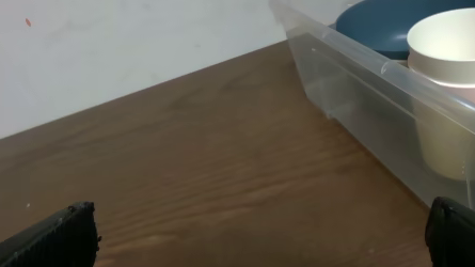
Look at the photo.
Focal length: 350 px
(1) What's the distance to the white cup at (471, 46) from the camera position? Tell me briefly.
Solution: About 25.3 cm.
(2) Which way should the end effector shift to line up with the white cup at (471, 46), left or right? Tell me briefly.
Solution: It's right for the white cup at (471, 46).
